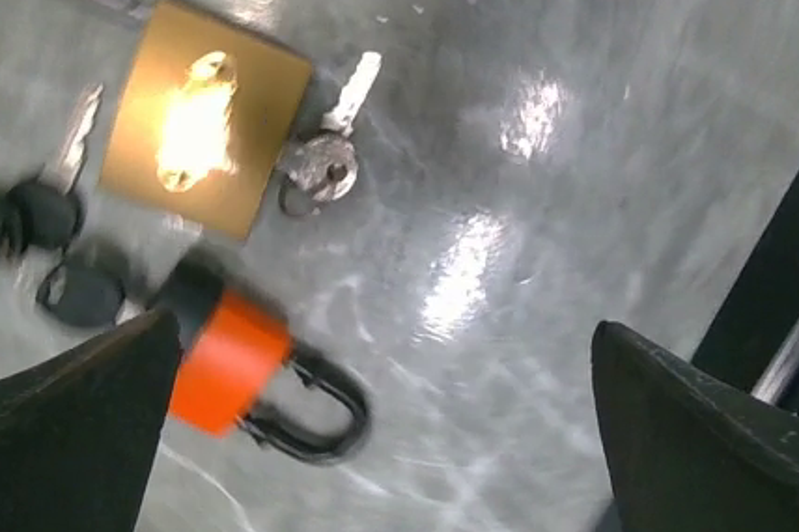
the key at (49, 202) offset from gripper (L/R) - 10.4 cm to the left
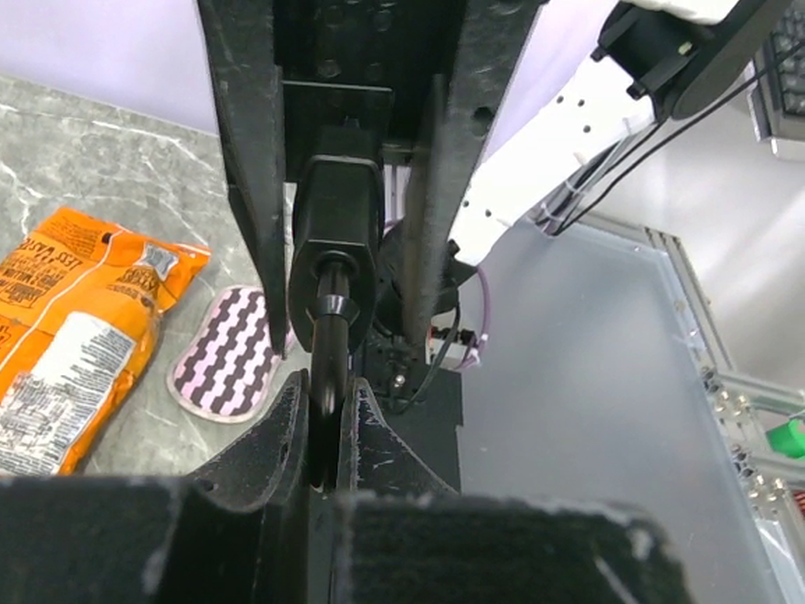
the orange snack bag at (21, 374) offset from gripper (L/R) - 26.4 cm to the left
